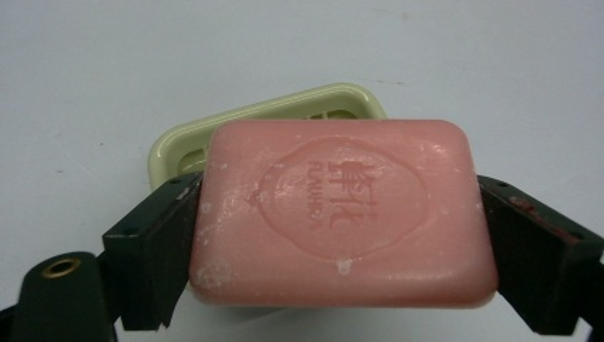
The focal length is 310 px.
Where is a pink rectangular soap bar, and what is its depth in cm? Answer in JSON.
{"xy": [342, 224], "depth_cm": 7.3}
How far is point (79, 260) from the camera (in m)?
0.062
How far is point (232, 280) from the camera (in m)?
0.069
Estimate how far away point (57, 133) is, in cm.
19.0
